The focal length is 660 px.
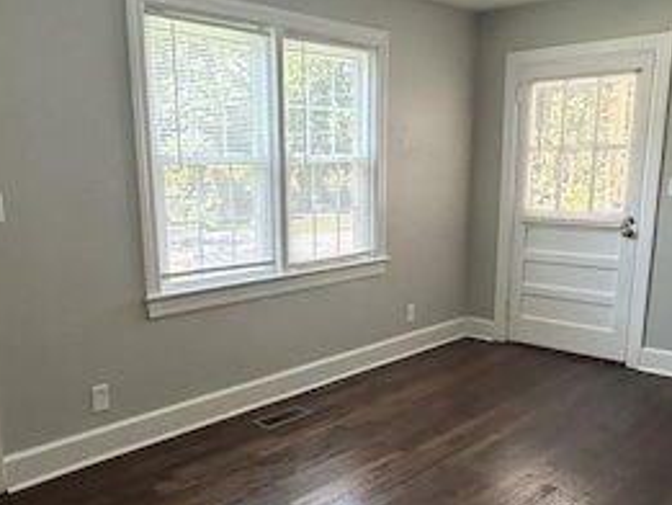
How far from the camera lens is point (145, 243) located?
319 cm

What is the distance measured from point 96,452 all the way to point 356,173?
2.37m

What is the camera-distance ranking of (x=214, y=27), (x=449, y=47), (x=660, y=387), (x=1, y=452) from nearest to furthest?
(x=1, y=452), (x=214, y=27), (x=660, y=387), (x=449, y=47)

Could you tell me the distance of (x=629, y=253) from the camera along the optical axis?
4.56 metres

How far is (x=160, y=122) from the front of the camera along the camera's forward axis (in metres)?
3.25

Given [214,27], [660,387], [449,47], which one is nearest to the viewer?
[214,27]

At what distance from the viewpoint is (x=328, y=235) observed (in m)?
4.23

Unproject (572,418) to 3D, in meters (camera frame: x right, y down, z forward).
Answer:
(1.33, 0.96, 3.62)

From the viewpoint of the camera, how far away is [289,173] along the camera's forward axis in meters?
3.89

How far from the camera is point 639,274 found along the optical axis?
4481 millimetres

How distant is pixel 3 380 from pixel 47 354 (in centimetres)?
21

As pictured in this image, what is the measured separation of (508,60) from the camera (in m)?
5.03

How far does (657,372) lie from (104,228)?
3.65 metres

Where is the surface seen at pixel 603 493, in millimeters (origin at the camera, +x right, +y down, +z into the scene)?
(1168, 1067, 2770)

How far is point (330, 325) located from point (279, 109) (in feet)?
4.61

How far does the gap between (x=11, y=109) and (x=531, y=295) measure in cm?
383

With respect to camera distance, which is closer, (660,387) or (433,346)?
(660,387)

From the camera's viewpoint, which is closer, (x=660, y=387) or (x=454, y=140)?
(x=660, y=387)

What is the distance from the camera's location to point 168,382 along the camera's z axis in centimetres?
337

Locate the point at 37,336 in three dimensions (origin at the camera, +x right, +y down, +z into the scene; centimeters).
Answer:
(-132, 39, 285)

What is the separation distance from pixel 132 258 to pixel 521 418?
7.45ft

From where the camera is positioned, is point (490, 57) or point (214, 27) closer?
point (214, 27)

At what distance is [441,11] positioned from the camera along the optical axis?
4.87 meters
